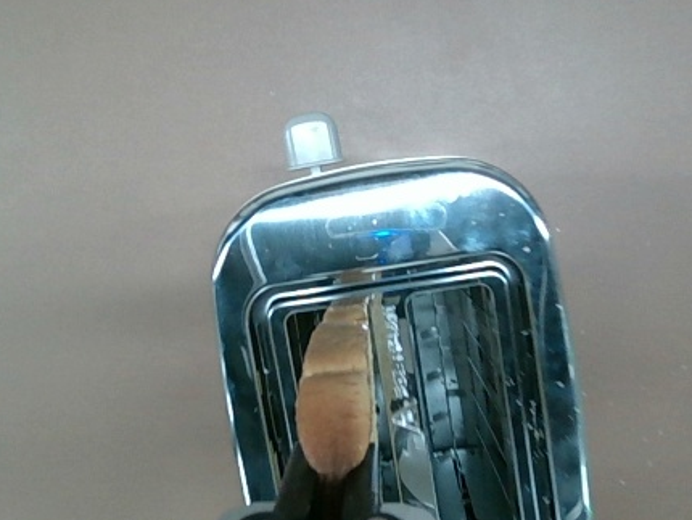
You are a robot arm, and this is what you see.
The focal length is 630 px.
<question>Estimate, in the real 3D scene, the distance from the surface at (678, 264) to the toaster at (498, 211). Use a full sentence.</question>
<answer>The distance of the surface at (678, 264) from the toaster at (498, 211) is about 0.250 m.</answer>
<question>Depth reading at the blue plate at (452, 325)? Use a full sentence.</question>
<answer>No blue plate in view, so I can't say.</answer>
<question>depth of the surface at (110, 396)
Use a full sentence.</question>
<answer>The surface at (110, 396) sits 0.471 m from the camera.</answer>
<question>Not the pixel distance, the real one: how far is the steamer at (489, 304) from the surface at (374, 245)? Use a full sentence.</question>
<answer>I can't find the steamer in this picture.</answer>
